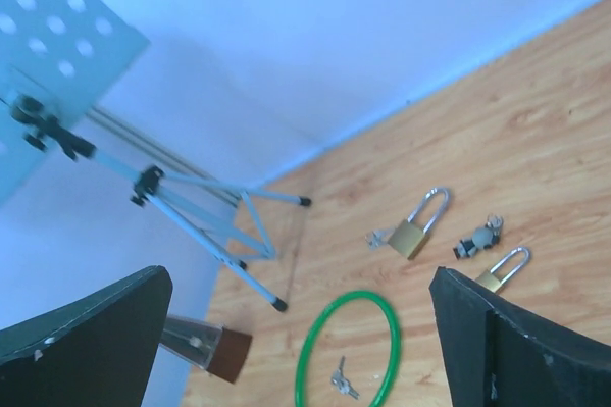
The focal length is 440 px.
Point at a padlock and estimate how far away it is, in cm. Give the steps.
Location: (407, 239)
Edges: (399, 251), (446, 188)
Apparent size = √((446 − 399)² + (251 − 188)²) = 79 px
True size ≈ 11.7 cm
Distance from the camera = focal length × true size / apparent size = 440 × 11.7 / 79 = 65.2 cm
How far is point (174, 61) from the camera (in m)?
0.865
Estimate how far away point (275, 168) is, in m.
1.088
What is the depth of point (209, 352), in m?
0.779
